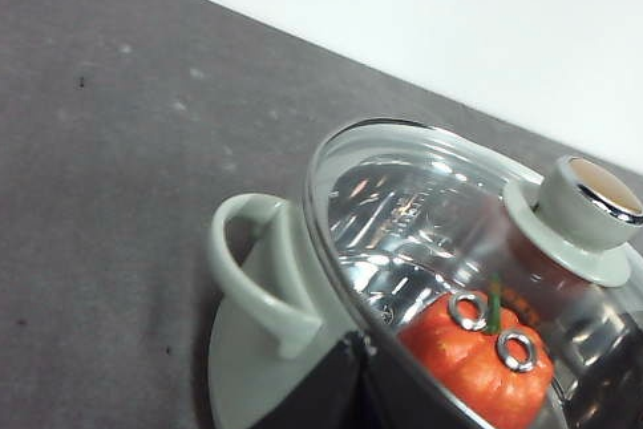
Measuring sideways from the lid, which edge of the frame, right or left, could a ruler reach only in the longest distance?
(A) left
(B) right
(A)
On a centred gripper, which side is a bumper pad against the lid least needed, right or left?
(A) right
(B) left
(B)
